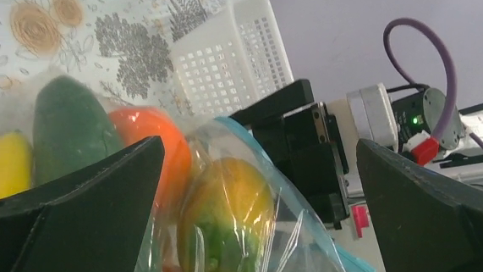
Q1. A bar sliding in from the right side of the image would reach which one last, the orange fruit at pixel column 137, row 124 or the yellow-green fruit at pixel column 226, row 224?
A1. The orange fruit

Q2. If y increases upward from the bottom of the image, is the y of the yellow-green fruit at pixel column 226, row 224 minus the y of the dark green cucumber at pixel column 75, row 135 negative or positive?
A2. Negative

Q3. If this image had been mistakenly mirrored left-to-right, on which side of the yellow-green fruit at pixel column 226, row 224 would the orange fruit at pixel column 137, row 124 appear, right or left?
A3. Right

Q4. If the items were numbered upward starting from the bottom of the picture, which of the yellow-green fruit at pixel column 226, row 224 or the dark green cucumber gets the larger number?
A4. The dark green cucumber

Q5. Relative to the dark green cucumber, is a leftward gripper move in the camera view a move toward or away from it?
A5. Toward

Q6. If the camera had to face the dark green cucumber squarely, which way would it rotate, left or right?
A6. Left

